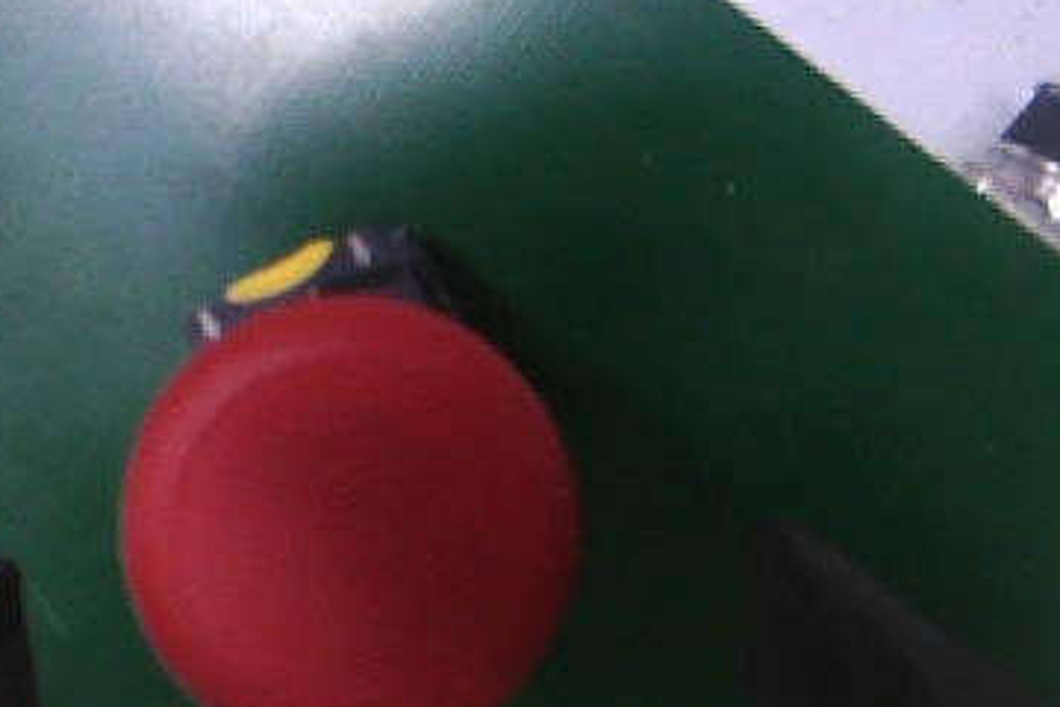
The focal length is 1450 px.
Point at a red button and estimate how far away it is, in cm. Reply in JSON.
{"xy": [351, 487], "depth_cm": 13.6}
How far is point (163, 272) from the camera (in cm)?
19.4
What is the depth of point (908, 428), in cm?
19.4
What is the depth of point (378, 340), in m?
0.139
